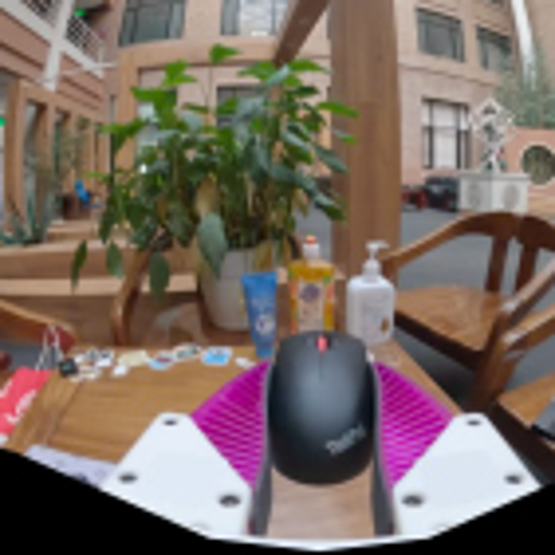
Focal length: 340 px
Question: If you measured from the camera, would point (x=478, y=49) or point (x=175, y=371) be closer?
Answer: point (x=175, y=371)

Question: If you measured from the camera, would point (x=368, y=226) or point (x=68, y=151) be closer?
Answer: point (x=368, y=226)

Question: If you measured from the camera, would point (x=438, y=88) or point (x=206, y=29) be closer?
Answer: point (x=206, y=29)

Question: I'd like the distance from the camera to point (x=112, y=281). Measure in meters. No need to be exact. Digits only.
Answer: 1.8

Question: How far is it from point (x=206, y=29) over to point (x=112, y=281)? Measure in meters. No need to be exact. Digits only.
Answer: 6.4

